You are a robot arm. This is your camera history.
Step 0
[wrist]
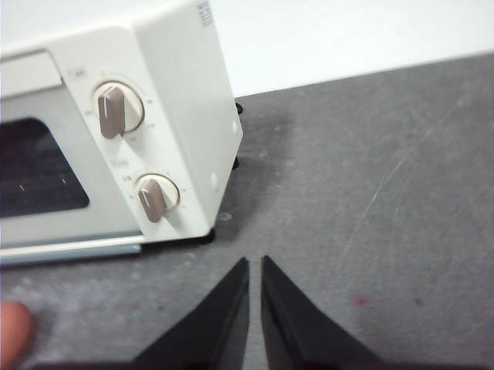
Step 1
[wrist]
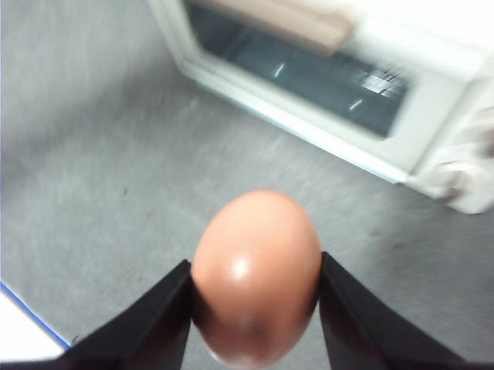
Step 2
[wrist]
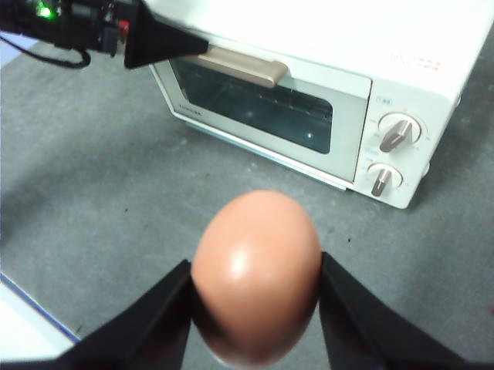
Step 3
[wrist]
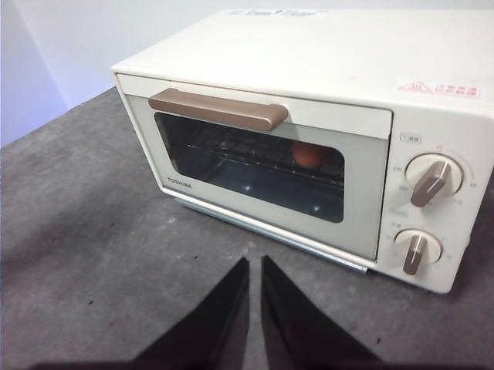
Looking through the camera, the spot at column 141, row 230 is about 0.467 m away.
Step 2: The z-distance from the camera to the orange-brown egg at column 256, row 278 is 0.096 m.
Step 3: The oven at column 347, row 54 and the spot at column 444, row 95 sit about 0.103 m from each other.
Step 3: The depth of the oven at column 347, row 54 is 0.303 m.
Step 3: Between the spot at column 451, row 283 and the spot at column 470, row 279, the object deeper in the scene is the spot at column 470, row 279.
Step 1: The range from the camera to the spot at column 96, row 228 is 0.393 m.
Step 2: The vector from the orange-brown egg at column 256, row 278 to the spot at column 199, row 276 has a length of 0.019 m.
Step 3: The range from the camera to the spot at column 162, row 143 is 0.411 m.
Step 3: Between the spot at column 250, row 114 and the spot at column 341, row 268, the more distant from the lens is the spot at column 341, row 268.
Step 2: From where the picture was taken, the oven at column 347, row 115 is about 0.339 m away.
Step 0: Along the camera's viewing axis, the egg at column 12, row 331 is 0.264 m out.
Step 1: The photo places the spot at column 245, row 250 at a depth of 0.100 m.
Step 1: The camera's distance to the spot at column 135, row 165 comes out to 0.422 m.
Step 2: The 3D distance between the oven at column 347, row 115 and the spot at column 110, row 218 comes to 0.342 m.
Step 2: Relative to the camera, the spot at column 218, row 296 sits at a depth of 0.098 m.
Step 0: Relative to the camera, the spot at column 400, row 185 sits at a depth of 0.354 m.
